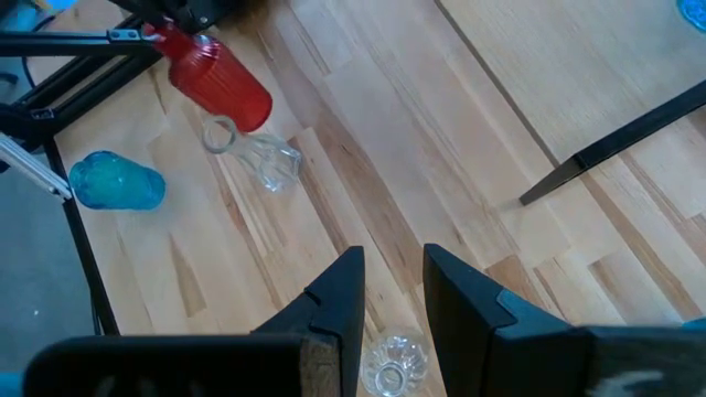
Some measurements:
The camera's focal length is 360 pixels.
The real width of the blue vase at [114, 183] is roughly 0.065m.
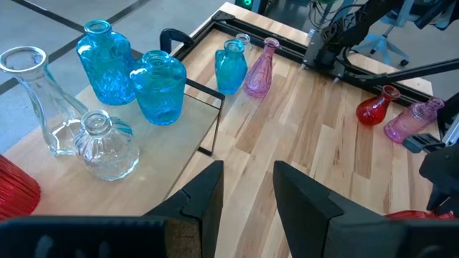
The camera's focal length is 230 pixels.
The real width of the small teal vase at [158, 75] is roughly 0.064m.
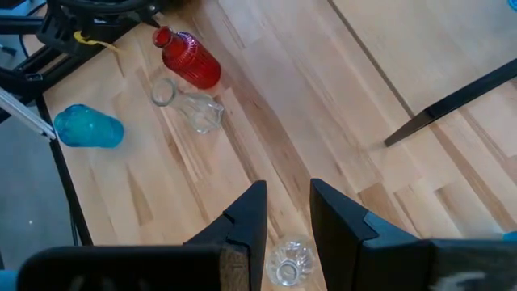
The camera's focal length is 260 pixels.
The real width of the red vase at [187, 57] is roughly 0.055m.
